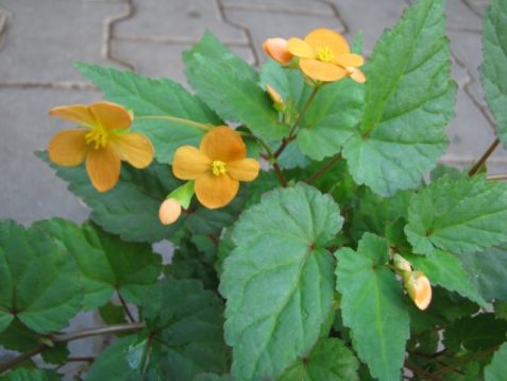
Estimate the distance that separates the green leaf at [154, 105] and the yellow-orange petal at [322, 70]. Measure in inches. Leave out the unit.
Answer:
3.8
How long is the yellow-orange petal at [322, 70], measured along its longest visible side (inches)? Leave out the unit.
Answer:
0.8
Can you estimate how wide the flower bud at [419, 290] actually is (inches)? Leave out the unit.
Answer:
0.4
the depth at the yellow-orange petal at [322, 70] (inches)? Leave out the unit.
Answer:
16.0
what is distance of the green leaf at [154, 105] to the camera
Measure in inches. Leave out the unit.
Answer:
17.9
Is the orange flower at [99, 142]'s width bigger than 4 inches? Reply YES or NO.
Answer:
NO
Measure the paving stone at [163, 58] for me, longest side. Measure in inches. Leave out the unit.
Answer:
6.3
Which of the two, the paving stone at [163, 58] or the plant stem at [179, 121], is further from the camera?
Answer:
paving stone
